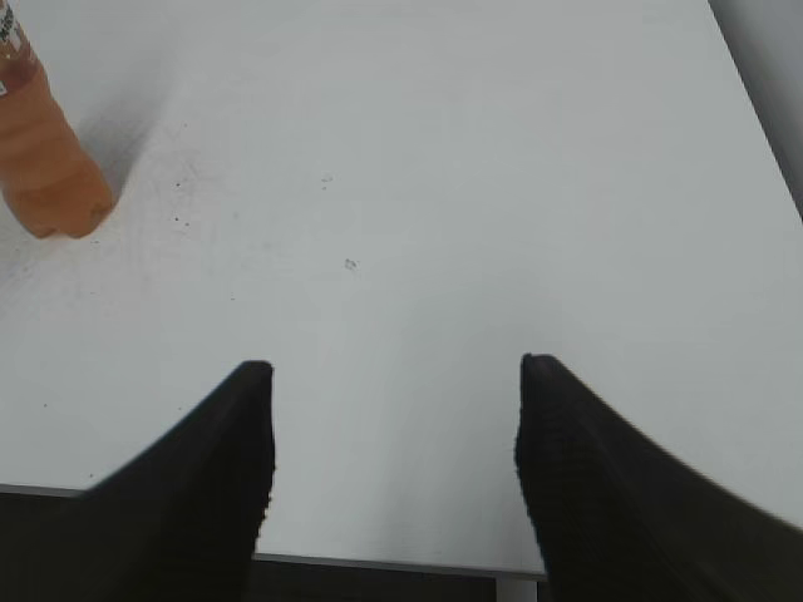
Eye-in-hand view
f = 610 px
From the jaws, how far left or right is the label @ <18, 59>? 203mm left
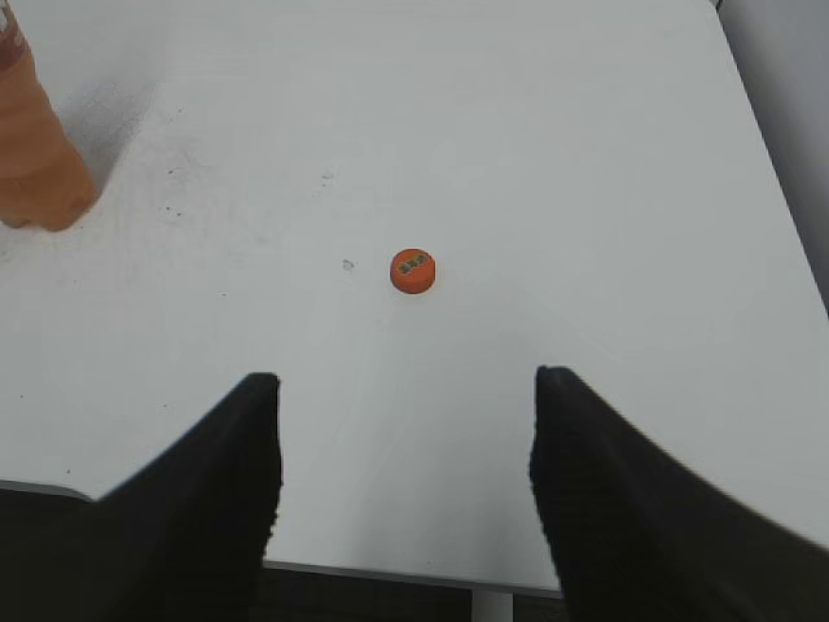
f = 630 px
From the jaws, how far left or right is the label @ <13, 42>? 203mm left
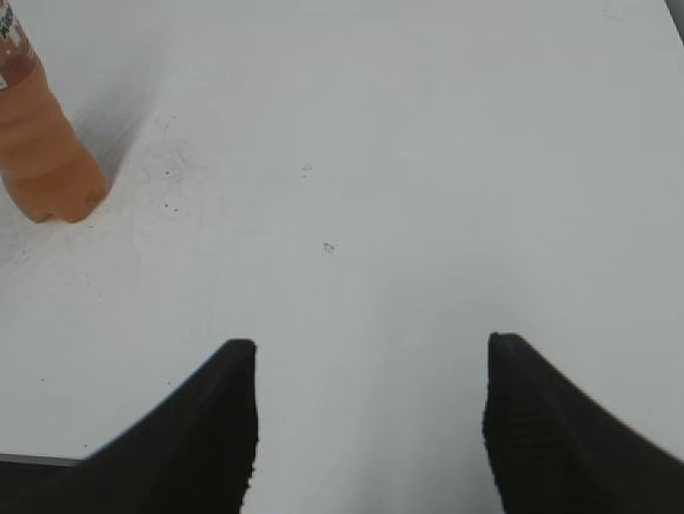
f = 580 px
From the jaws, how far left or right is the label? 203mm left
